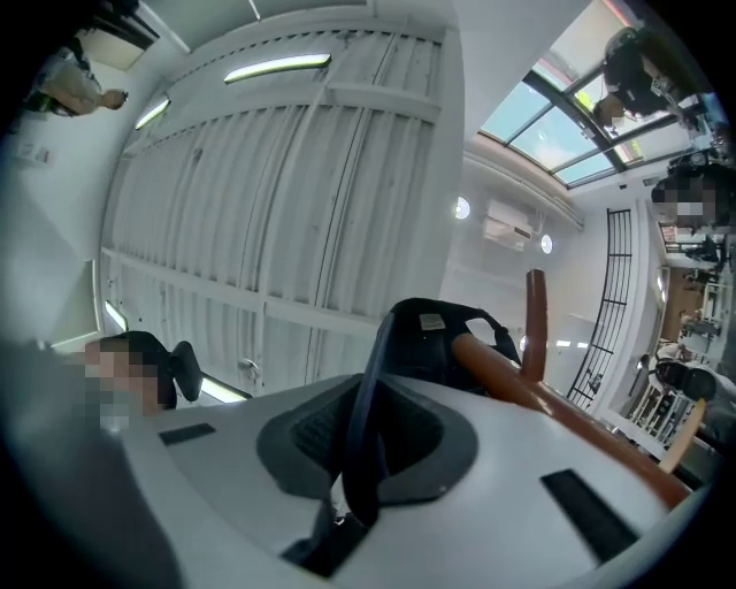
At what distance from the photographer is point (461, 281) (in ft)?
14.374

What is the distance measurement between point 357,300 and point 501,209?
4653 mm

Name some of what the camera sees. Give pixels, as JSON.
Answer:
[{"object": "slanted wooden peg", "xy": [545, 403]}, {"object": "cap", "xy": [435, 337]}]

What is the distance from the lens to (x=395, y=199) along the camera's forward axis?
4.355 ft

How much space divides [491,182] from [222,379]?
6.216 meters

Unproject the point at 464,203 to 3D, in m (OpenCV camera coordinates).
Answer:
(2.241, -2.060, 3.529)

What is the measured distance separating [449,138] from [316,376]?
2.368 m

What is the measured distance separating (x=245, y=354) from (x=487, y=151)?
231.54 inches

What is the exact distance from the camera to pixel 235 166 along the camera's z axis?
1.263 metres

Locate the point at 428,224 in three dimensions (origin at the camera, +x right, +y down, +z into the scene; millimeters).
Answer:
(421, -464, 1143)

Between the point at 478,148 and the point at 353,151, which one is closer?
the point at 353,151

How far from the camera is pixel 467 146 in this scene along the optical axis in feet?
9.903

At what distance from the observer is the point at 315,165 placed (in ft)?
4.192

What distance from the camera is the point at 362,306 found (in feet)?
4.684

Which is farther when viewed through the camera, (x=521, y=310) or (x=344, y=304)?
(x=521, y=310)

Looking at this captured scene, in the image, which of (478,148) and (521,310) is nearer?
(478,148)

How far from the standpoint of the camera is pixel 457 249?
4076 mm

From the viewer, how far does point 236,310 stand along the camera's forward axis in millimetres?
1429
